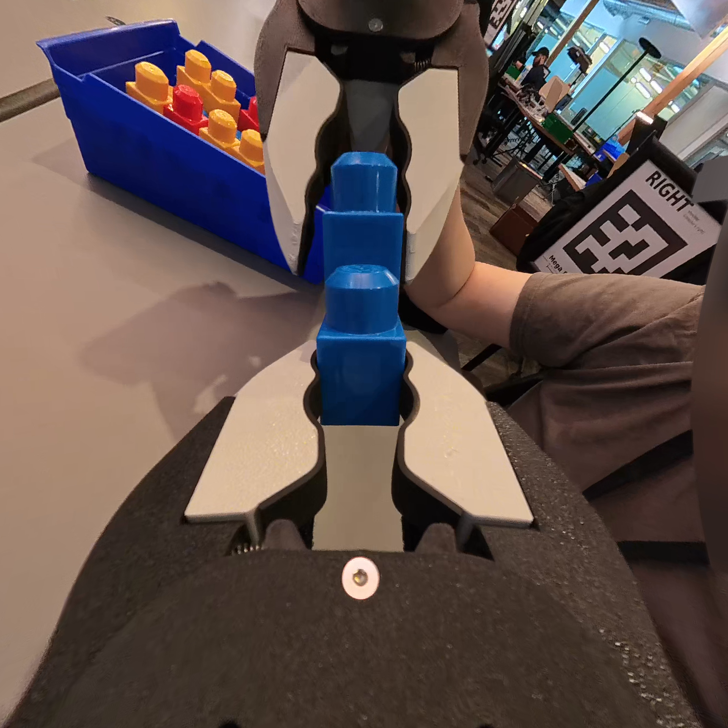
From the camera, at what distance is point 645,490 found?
0.948 ft

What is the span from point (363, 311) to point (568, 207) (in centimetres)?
166.5

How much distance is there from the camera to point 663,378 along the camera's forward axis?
0.968 ft

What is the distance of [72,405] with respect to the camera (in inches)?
8.50

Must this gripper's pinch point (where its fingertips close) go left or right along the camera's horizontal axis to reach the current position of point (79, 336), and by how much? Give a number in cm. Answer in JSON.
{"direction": "left", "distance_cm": 22.2}

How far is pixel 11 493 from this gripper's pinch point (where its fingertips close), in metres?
0.23

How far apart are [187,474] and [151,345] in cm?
24.4

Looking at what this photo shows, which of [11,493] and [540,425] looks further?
[540,425]

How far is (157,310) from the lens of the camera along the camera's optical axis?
0.922 feet

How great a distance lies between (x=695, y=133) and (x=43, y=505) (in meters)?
7.65

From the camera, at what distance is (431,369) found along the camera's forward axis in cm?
10.8

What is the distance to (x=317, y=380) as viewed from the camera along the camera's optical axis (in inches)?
4.01

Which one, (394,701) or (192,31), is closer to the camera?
(394,701)

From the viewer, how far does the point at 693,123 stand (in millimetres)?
4597

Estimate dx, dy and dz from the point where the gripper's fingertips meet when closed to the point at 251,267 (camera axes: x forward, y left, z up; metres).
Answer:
(0.218, 0.133, 0.107)

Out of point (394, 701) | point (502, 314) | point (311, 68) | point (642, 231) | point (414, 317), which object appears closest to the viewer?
point (394, 701)

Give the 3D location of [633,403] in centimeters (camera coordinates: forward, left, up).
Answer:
(31.5, -27.8, -4.1)

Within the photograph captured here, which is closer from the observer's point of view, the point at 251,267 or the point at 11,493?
the point at 11,493

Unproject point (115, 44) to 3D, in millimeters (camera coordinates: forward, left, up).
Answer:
(301, 245, 315)

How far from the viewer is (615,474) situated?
305mm

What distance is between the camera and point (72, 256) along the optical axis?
26.8cm

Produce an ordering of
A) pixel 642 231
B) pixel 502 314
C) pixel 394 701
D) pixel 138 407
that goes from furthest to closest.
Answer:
pixel 642 231 → pixel 502 314 → pixel 138 407 → pixel 394 701

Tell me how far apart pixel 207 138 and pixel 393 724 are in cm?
43.5

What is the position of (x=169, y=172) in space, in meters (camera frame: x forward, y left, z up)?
(0.303, 0.193, 0.190)

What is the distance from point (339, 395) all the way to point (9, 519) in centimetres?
21.8

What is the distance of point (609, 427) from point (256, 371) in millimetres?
369

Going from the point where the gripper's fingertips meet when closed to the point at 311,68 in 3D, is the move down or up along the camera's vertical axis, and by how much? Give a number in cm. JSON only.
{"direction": "up", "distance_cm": 11.9}
